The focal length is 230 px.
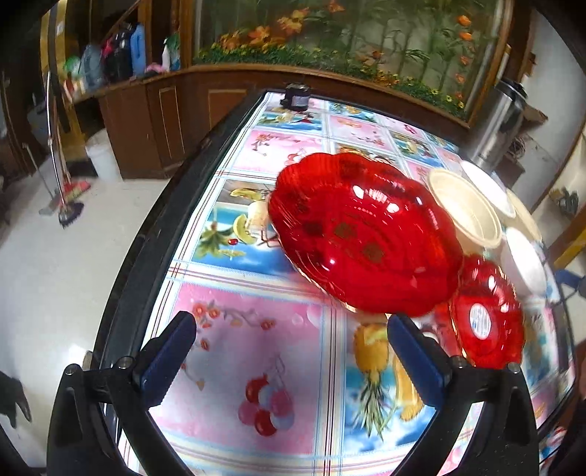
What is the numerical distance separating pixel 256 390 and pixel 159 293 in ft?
0.387

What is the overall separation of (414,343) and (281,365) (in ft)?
0.365

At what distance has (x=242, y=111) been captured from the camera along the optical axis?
43.3cm

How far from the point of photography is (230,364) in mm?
149

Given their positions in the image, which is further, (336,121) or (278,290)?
(336,121)

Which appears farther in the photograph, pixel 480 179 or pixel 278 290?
pixel 480 179

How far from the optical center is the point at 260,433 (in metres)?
0.116

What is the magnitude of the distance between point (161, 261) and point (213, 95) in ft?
4.177

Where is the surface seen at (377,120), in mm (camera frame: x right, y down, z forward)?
(222, -309, 510)

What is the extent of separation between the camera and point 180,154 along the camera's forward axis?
1.343m

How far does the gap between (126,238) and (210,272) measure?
3.999 ft

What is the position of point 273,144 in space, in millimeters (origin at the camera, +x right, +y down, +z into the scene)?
(-32, -153, 348)

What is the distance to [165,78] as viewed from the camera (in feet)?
2.903

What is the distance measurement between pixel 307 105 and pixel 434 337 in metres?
0.514

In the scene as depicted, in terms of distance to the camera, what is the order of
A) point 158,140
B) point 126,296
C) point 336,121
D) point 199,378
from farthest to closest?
point 158,140 > point 336,121 > point 126,296 > point 199,378

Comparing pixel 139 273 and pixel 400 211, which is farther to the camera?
pixel 400 211

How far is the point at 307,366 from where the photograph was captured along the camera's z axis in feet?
0.513

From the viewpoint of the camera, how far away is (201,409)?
122 millimetres

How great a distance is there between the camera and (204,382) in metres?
0.136

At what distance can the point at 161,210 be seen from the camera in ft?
0.769

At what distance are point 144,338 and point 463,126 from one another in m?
1.766

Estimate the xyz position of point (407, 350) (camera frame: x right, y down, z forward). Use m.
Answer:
(0.051, 0.050, 0.082)

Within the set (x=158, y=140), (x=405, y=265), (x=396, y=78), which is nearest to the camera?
(x=405, y=265)
